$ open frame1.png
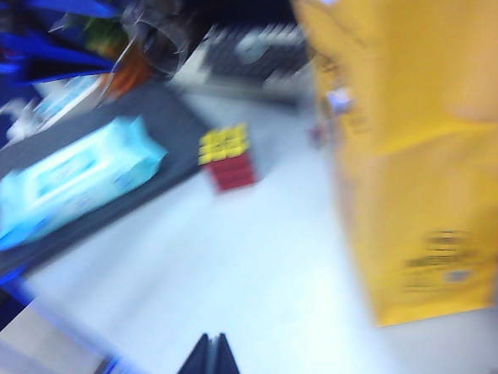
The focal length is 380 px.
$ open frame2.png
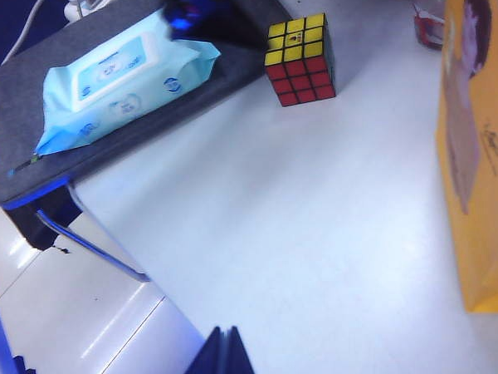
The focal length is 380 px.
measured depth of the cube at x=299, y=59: 0.348 m
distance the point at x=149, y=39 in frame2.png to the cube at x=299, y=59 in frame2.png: 0.189 m
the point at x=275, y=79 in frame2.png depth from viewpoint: 0.371 m
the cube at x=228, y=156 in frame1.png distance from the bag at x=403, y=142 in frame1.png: 0.291 m
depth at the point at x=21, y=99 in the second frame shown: 0.539 m
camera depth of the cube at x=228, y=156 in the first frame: 0.465 m
